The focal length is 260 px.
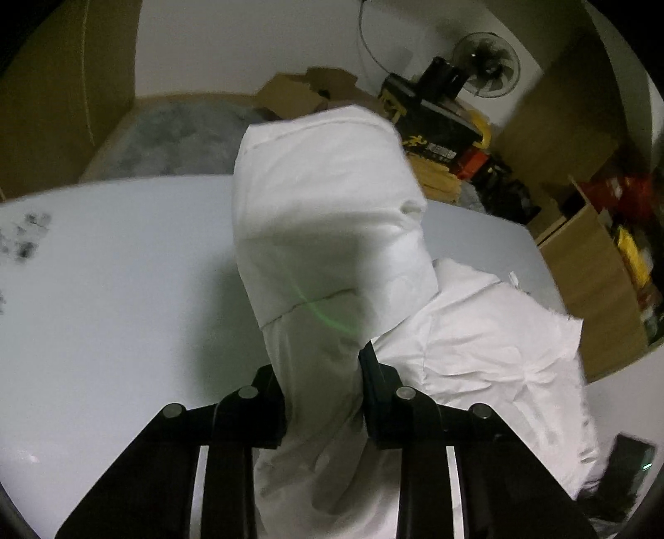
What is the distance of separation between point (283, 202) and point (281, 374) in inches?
3.05

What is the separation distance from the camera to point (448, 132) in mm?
1099

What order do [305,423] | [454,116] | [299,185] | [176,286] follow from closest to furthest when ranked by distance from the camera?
[305,423], [299,185], [176,286], [454,116]

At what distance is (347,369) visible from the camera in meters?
0.10

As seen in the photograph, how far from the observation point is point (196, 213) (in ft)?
0.84

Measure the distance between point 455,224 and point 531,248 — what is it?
367 millimetres

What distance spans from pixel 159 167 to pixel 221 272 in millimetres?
808

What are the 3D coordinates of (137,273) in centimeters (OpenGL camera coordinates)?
(-18.6, 0.3, -19.6)

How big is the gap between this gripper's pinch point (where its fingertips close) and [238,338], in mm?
108

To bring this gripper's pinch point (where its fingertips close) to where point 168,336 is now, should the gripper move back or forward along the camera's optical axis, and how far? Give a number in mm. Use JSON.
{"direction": "forward", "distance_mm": 49}

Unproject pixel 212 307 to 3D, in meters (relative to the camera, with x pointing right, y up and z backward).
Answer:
(-0.103, -0.027, -0.209)

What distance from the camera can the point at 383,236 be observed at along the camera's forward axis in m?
0.12

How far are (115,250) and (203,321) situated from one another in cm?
13.5

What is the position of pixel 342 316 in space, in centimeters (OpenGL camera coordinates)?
(0.6, -1.7, -11.0)

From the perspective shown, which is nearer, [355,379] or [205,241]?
[355,379]

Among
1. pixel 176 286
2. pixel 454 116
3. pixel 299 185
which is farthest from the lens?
pixel 454 116

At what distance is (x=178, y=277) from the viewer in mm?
211

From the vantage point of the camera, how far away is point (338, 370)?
0.10 meters

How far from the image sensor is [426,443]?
53 millimetres

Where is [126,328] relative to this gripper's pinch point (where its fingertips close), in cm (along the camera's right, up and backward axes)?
(-17.5, -1.1, -3.5)

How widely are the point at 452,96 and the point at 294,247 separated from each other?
5.206ft

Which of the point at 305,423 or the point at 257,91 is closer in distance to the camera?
the point at 305,423

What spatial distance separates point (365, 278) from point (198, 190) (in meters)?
0.26

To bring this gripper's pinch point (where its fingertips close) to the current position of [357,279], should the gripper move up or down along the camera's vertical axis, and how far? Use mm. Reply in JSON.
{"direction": "up", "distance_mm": 33}

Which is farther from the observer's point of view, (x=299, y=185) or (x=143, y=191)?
(x=143, y=191)

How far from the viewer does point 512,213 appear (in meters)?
1.31

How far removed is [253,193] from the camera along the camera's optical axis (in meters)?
0.12
